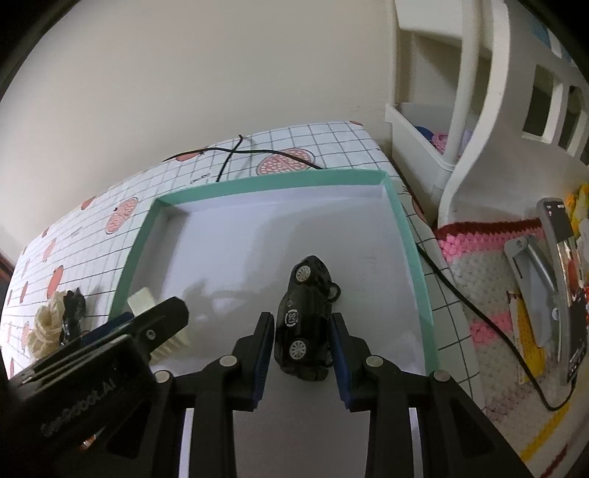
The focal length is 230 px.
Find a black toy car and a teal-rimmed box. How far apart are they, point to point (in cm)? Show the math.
Black toy car: at (306, 316), depth ≈ 11.4 cm
Teal-rimmed box: at (272, 182), depth ≈ 19.3 cm
Gap in the image plane ≈ 10.1 cm
Depth gap = 19.3 - 11.4 = 7.9 cm
Distance = √(gap in the image plane² + depth gap²) = √(10.1² + 7.9²) = 12.8 cm
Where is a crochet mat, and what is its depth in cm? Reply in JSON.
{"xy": [479, 279], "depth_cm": 14.6}
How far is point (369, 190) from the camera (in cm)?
18.7
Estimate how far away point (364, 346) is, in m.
0.090
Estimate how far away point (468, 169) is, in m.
0.120
